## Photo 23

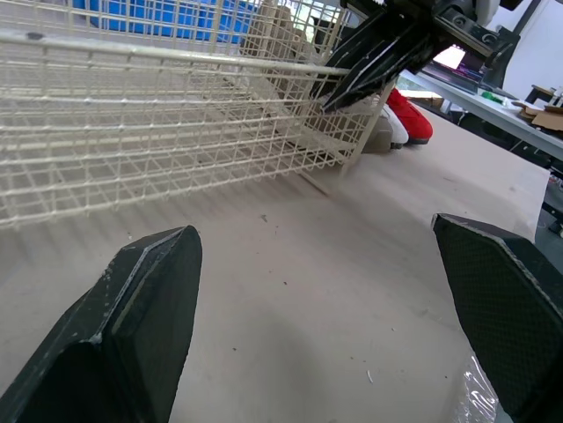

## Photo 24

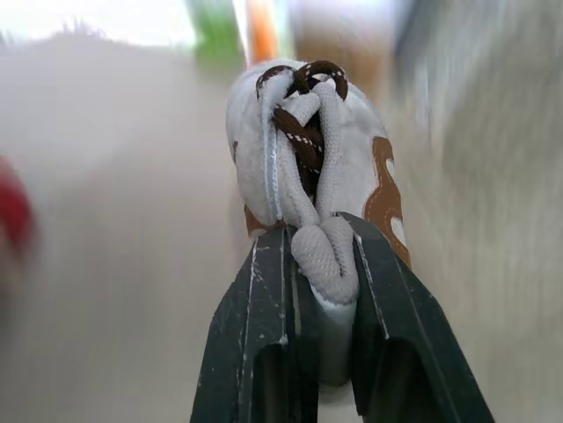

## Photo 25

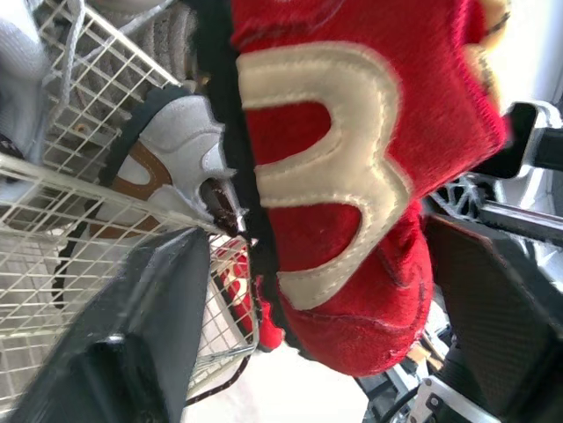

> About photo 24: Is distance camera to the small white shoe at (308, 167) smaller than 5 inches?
Yes
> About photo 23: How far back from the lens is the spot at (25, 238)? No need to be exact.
It's roughly 6 inches from the lens.
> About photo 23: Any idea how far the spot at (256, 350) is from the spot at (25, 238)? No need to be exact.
roughly 5 inches
